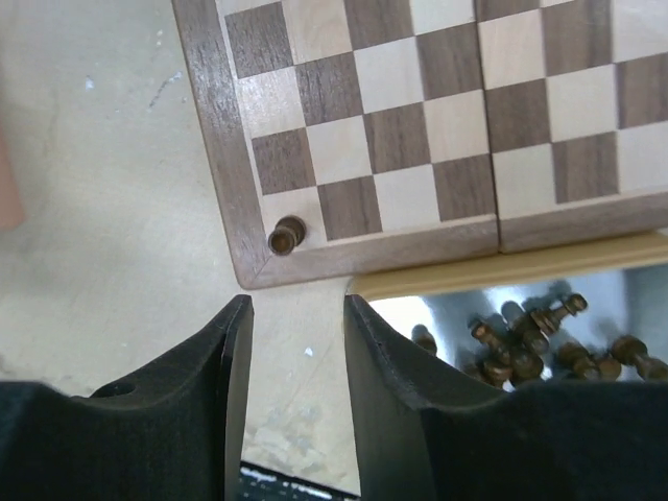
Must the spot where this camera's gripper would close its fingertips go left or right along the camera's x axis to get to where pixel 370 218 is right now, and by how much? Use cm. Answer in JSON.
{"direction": "right", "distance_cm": 3.1}

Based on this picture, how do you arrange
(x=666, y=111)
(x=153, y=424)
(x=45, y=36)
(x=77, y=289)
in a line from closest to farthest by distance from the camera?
(x=153, y=424)
(x=666, y=111)
(x=45, y=36)
(x=77, y=289)

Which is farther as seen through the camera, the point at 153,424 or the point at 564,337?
the point at 564,337

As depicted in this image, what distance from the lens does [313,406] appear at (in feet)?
0.988

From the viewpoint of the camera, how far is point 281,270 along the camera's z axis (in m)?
0.254

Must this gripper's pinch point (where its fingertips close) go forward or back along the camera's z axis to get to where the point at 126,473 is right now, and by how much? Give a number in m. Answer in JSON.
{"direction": "back", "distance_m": 0.101}

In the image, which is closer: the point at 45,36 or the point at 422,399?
the point at 422,399

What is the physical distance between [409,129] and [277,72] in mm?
73

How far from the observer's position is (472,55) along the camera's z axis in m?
0.221

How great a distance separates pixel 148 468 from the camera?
5.3 cm

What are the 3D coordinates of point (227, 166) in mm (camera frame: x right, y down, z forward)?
(-58, -45, 242)

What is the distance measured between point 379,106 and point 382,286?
0.295 ft

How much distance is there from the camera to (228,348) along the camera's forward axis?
0.312ft

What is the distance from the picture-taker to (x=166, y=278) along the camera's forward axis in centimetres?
28.7

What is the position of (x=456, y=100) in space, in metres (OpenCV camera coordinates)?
(0.059, -0.073, 0.226)

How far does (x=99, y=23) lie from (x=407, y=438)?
28.7 cm

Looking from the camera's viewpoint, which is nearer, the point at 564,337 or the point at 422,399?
the point at 422,399

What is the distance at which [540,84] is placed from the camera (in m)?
0.222

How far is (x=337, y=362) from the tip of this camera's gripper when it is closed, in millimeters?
154

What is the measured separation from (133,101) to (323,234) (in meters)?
0.139

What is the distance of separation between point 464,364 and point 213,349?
222 millimetres

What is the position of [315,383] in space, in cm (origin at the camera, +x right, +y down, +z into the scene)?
(-1.2, 8.8, 29.7)

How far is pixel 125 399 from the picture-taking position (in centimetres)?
6.2

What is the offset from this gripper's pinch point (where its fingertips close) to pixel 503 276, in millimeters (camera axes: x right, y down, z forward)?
(92, -6, 70)

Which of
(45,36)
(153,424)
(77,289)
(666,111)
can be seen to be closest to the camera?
(153,424)

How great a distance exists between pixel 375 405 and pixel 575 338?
236 millimetres

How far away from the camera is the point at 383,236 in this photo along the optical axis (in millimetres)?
245
